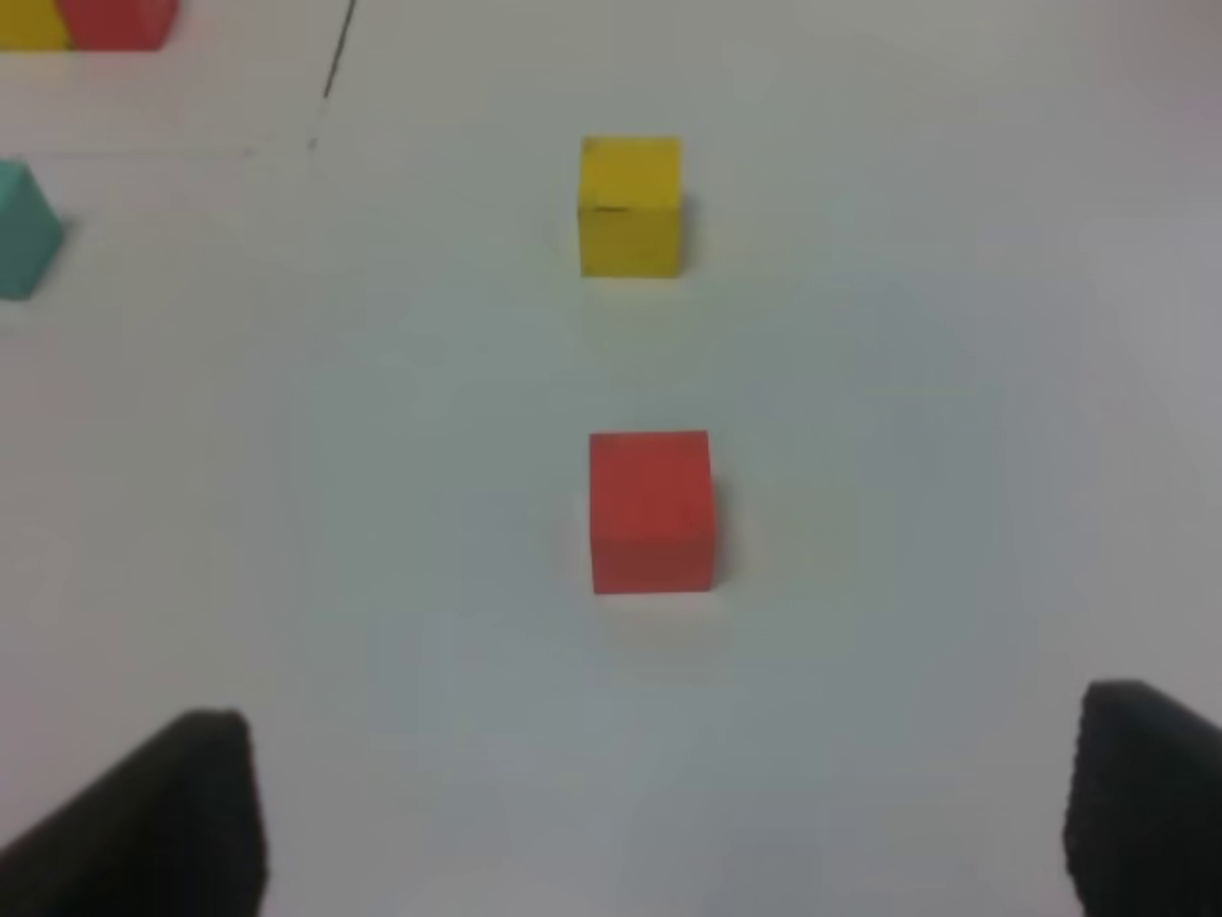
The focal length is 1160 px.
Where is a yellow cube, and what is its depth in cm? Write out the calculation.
Position in the image: (631, 203)
Edges: (630, 136), (630, 277)
Size in pixels = 277 − 136 = 141 px
Actual size ≈ 5.5 cm
Distance from the camera = focal length × actual size / size in pixels = 1160 × 5.5 / 141 = 45.2 cm
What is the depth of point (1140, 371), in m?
0.450
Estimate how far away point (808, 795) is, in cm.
35.3
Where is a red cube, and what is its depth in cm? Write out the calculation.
Position in the image: (650, 509)
Edges: (653, 432), (653, 593)
Size in pixels = 593 − 432 = 161 px
Actual size ≈ 5.4 cm
Distance from the camera = focal length × actual size / size in pixels = 1160 × 5.4 / 161 = 38.9 cm
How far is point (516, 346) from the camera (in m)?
0.459
